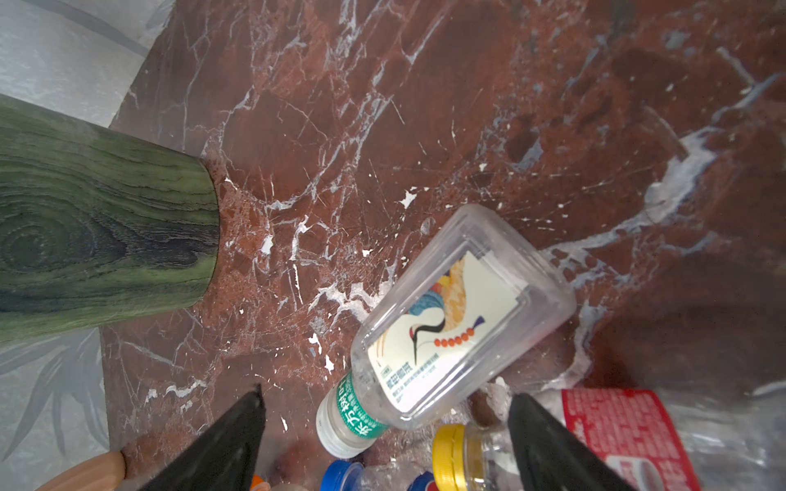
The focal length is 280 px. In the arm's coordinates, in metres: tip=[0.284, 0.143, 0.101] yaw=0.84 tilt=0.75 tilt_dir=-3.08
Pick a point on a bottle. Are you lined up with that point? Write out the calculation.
Bottle: pixel (479, 299)
Spot straight below the gripper: (420, 372)
Offset right in the picture ≈ 0.025 m
Offset up in the picture ≈ 0.032 m
Picture right, in the arm's axes = (cos(yaw), sin(yaw)) = (cos(0.84), sin(0.84)) = (0.667, 0.745)
Picture up, in the arm's axes = (-sin(yaw), cos(yaw)) = (-0.745, 0.667)
Move = offset right * picture right + offset up * picture up = 0.025 * (0.667, 0.745) + 0.032 * (-0.745, 0.667) = (-0.007, 0.040) m
New position = tip + move = (0.284, 0.143) + (-0.007, 0.040) = (0.277, 0.183) m
Length of the move = sqrt((-0.007)^2 + 0.040^2) = 0.041 m
Lined up (within 0.02 m)? 0.041 >= 0.02, so no
